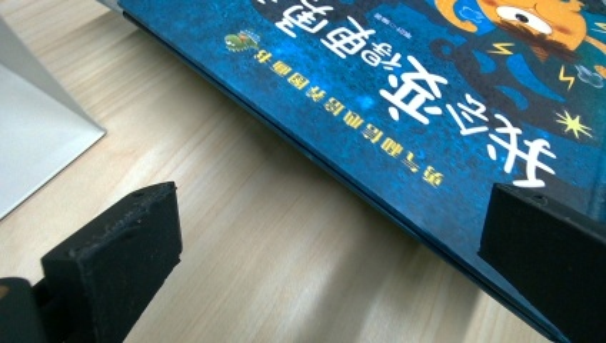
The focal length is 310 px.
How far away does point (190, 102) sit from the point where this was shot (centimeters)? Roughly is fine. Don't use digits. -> Seventeen centimetres.
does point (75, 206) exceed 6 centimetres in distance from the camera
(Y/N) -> Y.
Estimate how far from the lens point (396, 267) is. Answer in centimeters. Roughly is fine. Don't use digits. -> Fifteen centimetres.
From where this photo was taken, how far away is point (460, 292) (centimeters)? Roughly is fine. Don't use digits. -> Fifteen centimetres.
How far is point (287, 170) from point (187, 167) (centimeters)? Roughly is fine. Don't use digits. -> Five centimetres.
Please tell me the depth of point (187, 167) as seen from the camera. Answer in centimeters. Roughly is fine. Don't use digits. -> Fifteen centimetres.
